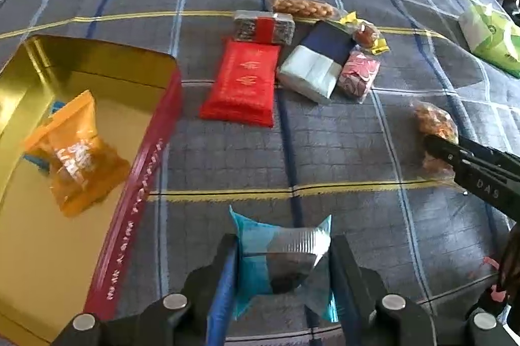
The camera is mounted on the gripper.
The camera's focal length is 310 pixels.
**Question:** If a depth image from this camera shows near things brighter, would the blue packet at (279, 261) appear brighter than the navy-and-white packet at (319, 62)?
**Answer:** yes

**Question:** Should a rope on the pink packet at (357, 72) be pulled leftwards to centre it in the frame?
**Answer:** yes

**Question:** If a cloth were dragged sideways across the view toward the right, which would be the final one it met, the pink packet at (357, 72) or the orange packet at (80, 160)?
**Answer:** the pink packet

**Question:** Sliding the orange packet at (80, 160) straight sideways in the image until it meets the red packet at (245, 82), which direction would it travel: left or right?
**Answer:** right

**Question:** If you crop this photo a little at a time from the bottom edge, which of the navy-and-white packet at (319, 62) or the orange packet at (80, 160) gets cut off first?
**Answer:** the orange packet

